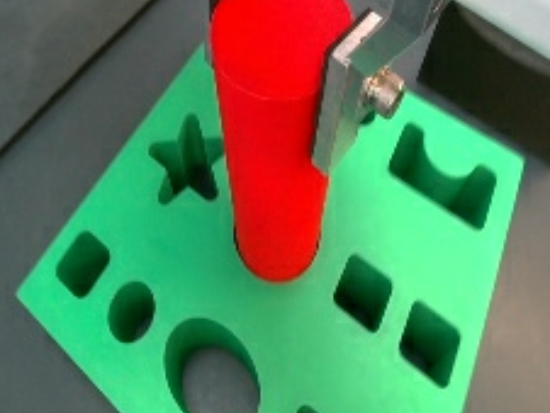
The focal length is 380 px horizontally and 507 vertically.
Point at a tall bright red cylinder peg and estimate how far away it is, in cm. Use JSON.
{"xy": [271, 35], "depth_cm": 13.2}
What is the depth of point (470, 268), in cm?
21.8
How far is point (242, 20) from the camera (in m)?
0.135
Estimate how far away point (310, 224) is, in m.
0.182
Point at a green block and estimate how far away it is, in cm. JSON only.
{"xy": [373, 348], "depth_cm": 20.2}
